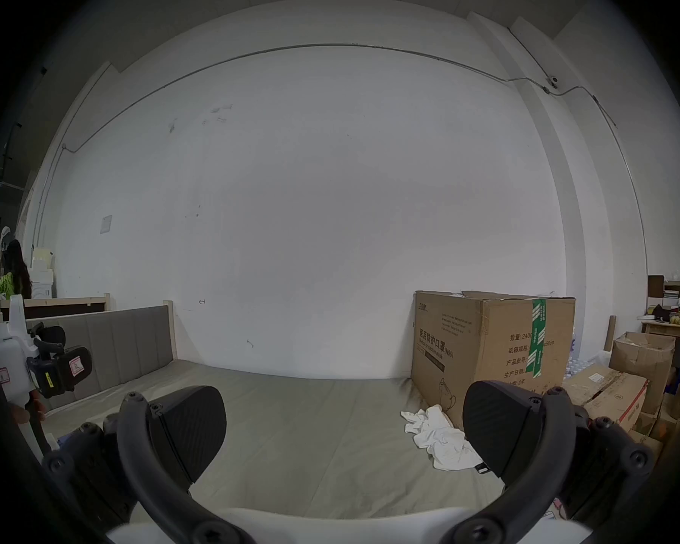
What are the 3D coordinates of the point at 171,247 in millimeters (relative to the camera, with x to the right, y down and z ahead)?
(-1126, -172, 1157)

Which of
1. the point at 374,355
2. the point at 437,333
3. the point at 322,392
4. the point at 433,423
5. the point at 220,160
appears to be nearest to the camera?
the point at 433,423

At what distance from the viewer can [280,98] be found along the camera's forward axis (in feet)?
3.96

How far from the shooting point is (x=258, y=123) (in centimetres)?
119.7

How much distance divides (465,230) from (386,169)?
59.7 cm

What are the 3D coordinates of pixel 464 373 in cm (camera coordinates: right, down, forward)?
(39.4, 32.0, 55.9)

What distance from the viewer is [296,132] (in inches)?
46.69

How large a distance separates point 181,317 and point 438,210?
1.73 meters

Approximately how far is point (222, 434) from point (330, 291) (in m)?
1.05

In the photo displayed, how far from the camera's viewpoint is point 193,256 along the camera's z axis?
3.778ft

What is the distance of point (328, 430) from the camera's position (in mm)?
619

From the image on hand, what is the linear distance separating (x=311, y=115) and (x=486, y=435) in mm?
1613

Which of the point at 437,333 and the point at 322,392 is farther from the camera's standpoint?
the point at 322,392

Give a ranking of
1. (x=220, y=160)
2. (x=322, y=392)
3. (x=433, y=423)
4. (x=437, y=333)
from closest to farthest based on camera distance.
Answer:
(x=433, y=423) → (x=437, y=333) → (x=322, y=392) → (x=220, y=160)

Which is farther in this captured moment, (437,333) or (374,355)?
(374,355)

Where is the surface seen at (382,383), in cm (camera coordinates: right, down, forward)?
(21.9, 58.5, 102.2)

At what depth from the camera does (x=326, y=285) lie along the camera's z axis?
113.1 centimetres

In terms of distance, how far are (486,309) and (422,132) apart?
1.24 meters

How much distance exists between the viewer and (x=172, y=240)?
116.0 cm

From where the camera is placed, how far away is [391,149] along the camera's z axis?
1.17 meters

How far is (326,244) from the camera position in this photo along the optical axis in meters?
1.14

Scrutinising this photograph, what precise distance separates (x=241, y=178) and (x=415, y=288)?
122.6 centimetres
